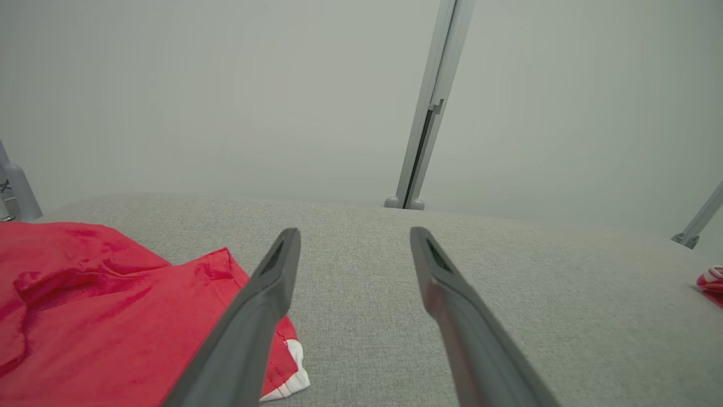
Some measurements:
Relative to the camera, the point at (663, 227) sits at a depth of 88.0 centimeters.
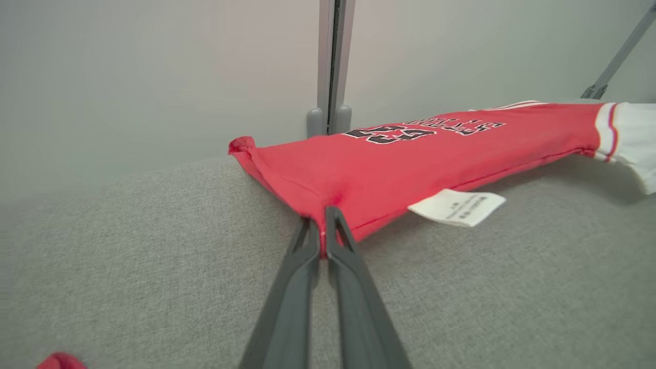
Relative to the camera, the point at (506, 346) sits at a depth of 13.3 centimeters.
